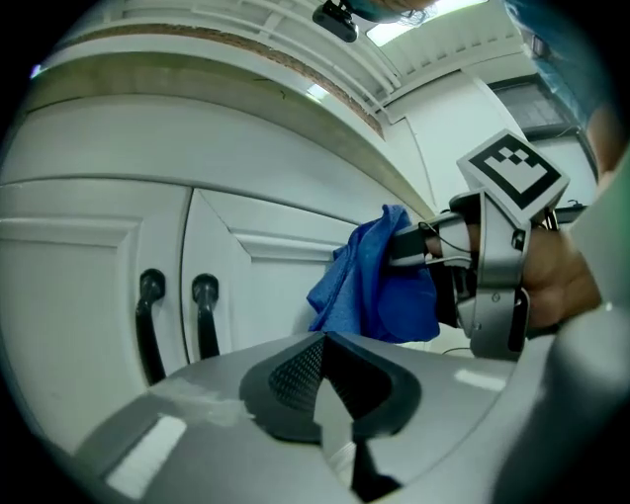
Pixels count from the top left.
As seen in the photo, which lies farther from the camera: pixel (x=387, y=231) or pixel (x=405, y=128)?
Pixel (x=405, y=128).

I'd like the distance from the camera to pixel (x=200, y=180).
0.086 m.

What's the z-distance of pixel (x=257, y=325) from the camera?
0.103 m.

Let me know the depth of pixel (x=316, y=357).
0.087 m.

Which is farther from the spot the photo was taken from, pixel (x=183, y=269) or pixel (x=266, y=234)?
Pixel (x=266, y=234).

